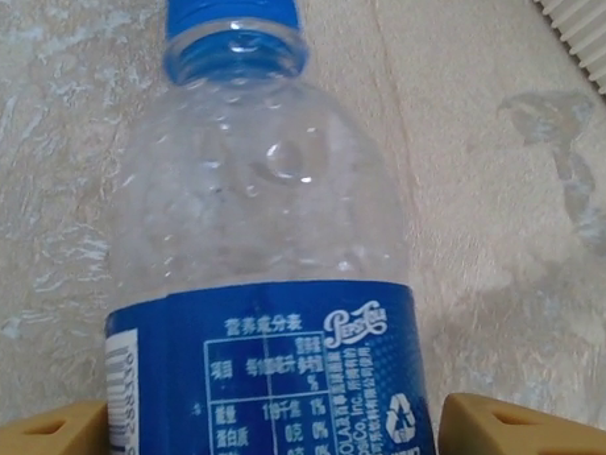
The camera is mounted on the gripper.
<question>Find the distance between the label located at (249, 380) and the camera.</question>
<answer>7.0 centimetres.</answer>
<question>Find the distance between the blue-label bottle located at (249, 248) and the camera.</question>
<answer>7.8 centimetres.</answer>
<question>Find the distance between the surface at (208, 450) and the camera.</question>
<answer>6.8 centimetres.</answer>
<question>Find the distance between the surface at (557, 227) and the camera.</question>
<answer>15.5 centimetres.</answer>
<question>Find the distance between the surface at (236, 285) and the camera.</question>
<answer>7.5 centimetres.</answer>
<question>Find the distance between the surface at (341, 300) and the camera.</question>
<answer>7.5 centimetres.</answer>
